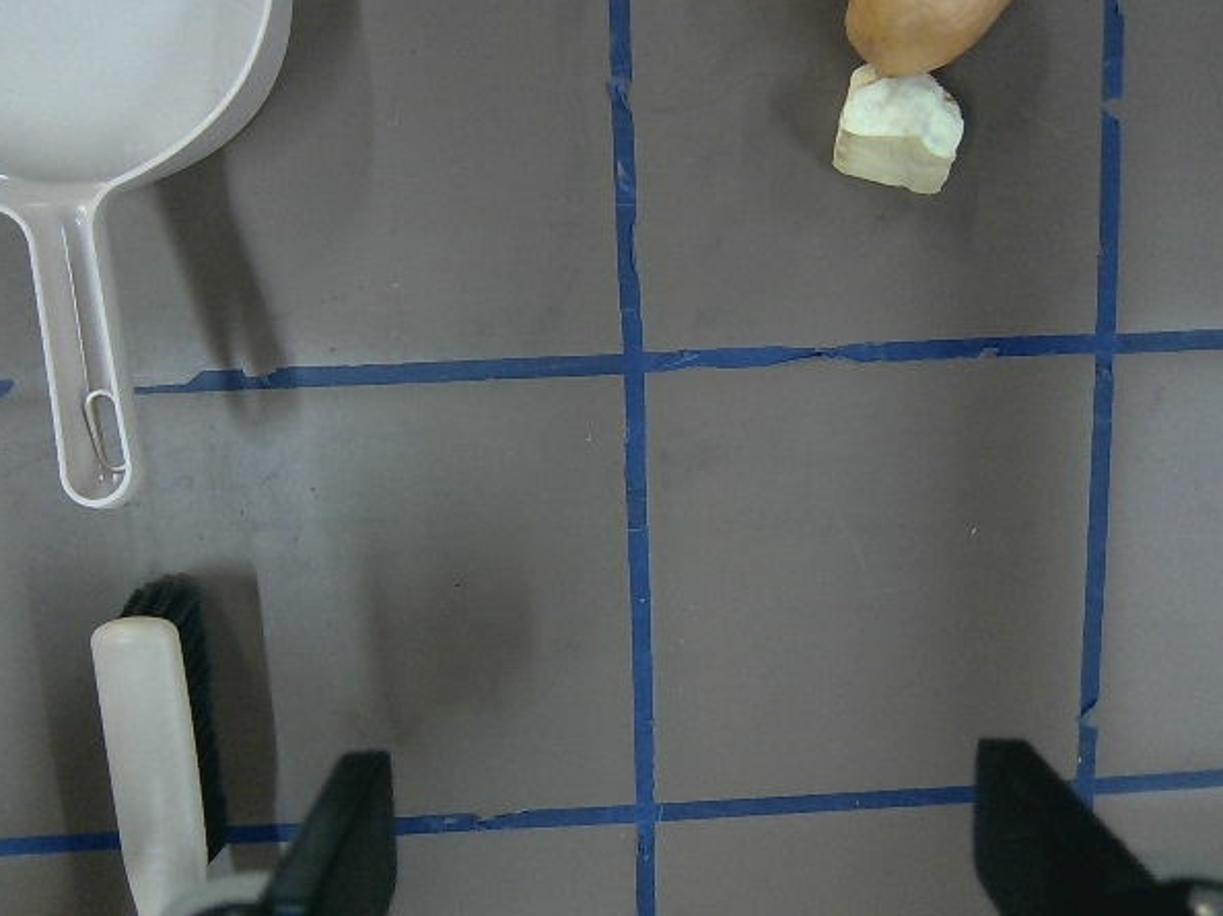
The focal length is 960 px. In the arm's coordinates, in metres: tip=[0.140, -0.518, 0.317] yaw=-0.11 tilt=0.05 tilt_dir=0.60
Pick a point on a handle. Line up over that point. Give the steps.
Handle: at (91, 396)
Where the gripper would land: (608, 486)
Offset right in the picture ≈ -0.213 m
Offset up in the picture ≈ 0.054 m
Picture right, in the arm's axes = (cos(yaw), sin(yaw)) = (cos(-0.11), sin(-0.11)) = (0.994, -0.110)
Picture up, in the arm's axes = (-sin(yaw), cos(yaw)) = (0.110, 0.994)
Move = offset right · picture right + offset up · picture up = -0.213 · (0.994, -0.110) + 0.054 · (0.110, 0.994) = (-0.206, 0.077) m
New position = tip + move = (0.140, -0.518) + (-0.206, 0.077) = (-0.066, -0.441) m
Distance to move = √((-0.206)² + 0.077²) = 0.220 m
Already lined up (within 0.02 m)? 0.220 ≥ 0.02, so no
